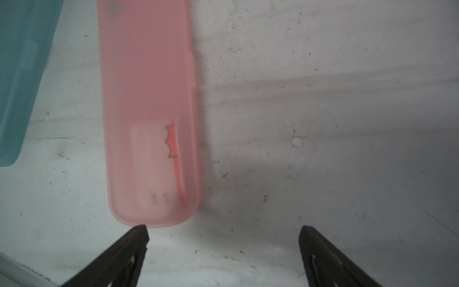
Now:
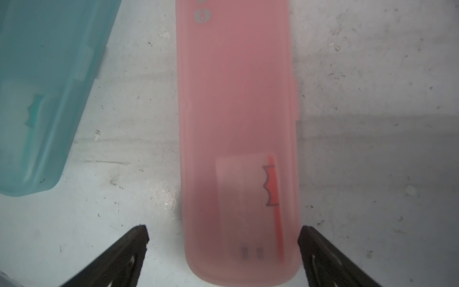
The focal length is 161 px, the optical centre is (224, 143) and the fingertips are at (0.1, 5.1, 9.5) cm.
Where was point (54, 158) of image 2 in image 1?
[11, 136]
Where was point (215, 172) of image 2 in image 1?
[129, 135]
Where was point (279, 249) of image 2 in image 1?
[179, 192]
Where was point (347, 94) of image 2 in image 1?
[243, 64]
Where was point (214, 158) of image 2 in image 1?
[128, 124]
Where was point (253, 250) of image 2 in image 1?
[160, 195]
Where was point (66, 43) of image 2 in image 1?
[15, 40]
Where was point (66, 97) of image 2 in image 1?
[18, 84]
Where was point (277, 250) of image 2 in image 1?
[177, 193]
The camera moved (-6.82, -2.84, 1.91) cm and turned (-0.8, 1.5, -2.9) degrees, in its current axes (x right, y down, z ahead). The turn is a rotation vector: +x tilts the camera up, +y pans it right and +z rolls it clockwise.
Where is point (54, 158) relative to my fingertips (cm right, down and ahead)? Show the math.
In image 1: (11, 136)
Lens distortion: small
Without the rotation = (11, 136) rotated by (0.8, -1.5, 2.9) degrees = (-1, 122)
Parallax in x = -1 − 54 = -55 px
Pixels from centre = -1 − 224 = -225 px
Depth = (focal length × move right − pixels from centre × move ahead) / parallax = (161 × (-6.82) − (-225) × 1.91) / (-55) = (-1098.02 − (-429.75)) / (-55) = -668.27 / (-55) = 12.2 cm
Right of the camera = (x − centre x) × depth / focal length = (54 − 224) × 12.2 / 161 = -12.9 cm
Down from the camera = (y − centre y) × depth / focal length = (158 − 143) × 12.2 / 161 = 1.1 cm
From the fingertips = (right, down, depth) − fingertips = (-12.9, 1.1, 12.2) − (0.1, 5.1, 9.5) = (-13.0, -4.0, 2.7) cm
Would the fingertips close on that exact spot? no
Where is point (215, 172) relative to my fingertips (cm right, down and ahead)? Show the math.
In image 1: (129, 135)
Lens distortion: small
Without the rotation = (129, 135) rotated by (0.8, -1.5, 2.9) degrees = (124, 128)
Parallax in x = 124 − 215 = -91 px
Pixels from centre = 124 − 224 = -100 px
Depth = (focal length × move right − pixels from centre × move ahead) / parallax = (161 × (-6.82) − (-100) × 1.91) / (-91) = (-1098.02 − (-191)) / (-91) = -907.02 / (-91) = 10.0 cm
Right of the camera = (x − centre x) × depth / focal length = (215 − 224) × 10.0 / 161 = -0.6 cm
Down from the camera = (y − centre y) × depth / focal length = (172 − 143) × 10.0 / 161 = 1.8 cm
From the fingertips = (right, down, depth) − fingertips = (-0.6, 1.8, 10.0) − (0.1, 5.1, 9.5) = (-0.7, -3.3, 0.5) cm
Would the fingertips close on that exact spot? no
